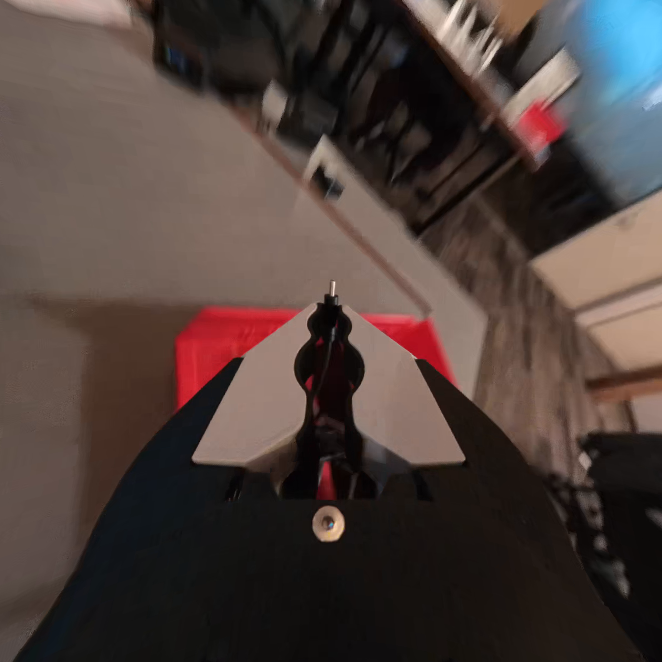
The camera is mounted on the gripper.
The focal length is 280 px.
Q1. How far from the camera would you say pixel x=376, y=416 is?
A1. roughly 3.0 in

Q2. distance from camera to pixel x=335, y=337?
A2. roughly 5.8 in

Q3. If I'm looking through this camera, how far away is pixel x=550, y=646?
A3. roughly 1.5 in

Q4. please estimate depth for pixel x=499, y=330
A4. roughly 90.7 in

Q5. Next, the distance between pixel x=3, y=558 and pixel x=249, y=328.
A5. roughly 8.5 in

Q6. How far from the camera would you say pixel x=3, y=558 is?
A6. roughly 7.1 in

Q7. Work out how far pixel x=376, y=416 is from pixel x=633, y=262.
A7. roughly 179.7 in

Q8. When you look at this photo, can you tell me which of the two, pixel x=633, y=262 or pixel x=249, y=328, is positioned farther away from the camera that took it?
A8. pixel x=633, y=262

